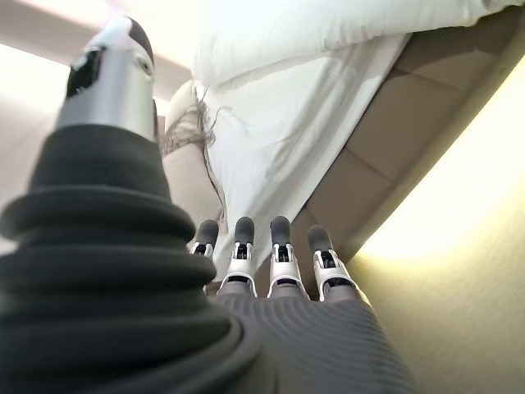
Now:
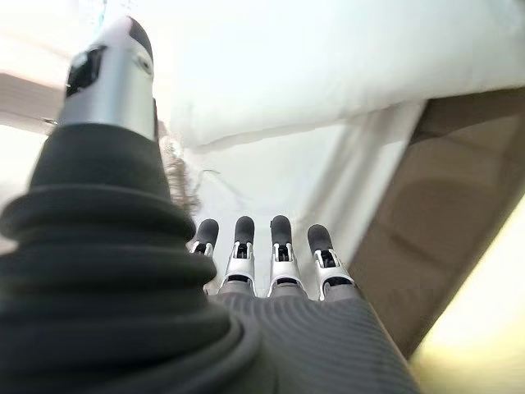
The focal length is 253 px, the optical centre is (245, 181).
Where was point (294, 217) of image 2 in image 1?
[280, 137]
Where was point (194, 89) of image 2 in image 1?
[216, 25]
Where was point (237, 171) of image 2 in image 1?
[246, 105]
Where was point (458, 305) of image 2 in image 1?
[394, 210]
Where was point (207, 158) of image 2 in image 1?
[224, 96]
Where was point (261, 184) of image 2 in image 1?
[262, 114]
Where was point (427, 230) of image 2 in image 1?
[381, 151]
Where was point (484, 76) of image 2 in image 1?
[435, 16]
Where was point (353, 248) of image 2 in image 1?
[326, 168]
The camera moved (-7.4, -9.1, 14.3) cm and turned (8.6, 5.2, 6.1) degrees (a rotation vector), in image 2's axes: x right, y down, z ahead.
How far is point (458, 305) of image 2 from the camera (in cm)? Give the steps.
Same point in image 1: (394, 210)
Lens distortion: too large to triangulate
Estimated depth ≈ 44.1 cm
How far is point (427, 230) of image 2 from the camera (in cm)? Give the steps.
Same point in image 1: (381, 151)
Lens distortion: too large to triangulate
Estimated depth ≈ 44.9 cm
